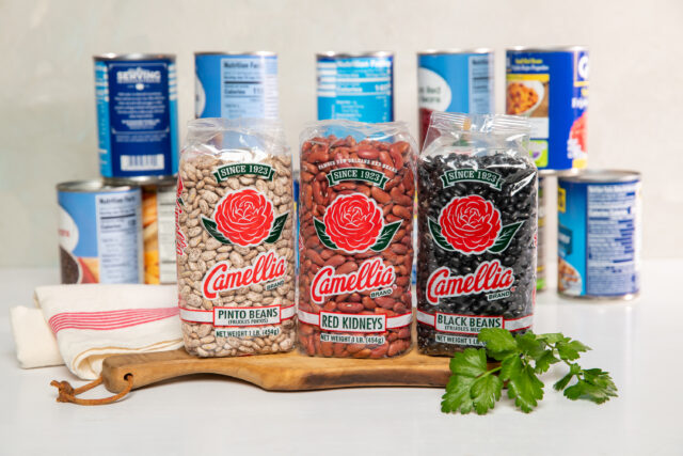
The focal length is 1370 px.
Prompt: Determine whether the parsley sprig is positioned at a distance of less than 70 centimetres from the camera. Write 1 for yes and 0 for no.
Response: 0

Prompt: Determine whether the bag of black beans @ column 475, row 230 is positioned at a distance of less than 76 centimetres from the camera. Write 1 for yes and 0 for no.
Response: 0

Prompt: Determine whether the white cloth napkin @ column 99, row 325 is positioned at a distance of less than 80 centimetres from the camera. Write 1 for yes and 0 for no.
Response: 0

